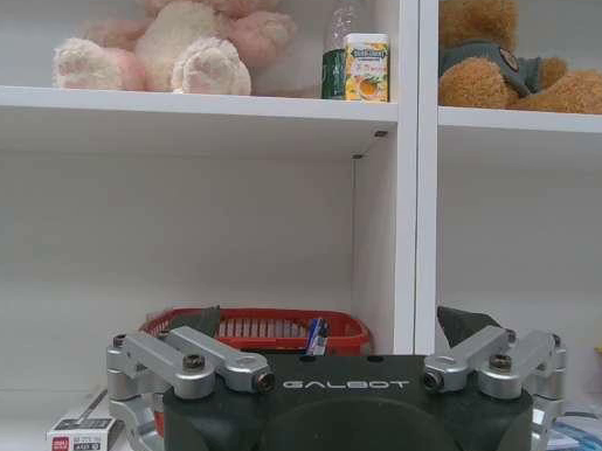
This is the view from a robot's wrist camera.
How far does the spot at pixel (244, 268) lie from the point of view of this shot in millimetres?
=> 647 mm
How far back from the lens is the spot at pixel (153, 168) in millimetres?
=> 641 mm
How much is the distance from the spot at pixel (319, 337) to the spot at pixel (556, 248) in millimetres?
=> 465 mm
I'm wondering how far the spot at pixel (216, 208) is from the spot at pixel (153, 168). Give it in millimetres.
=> 104 mm
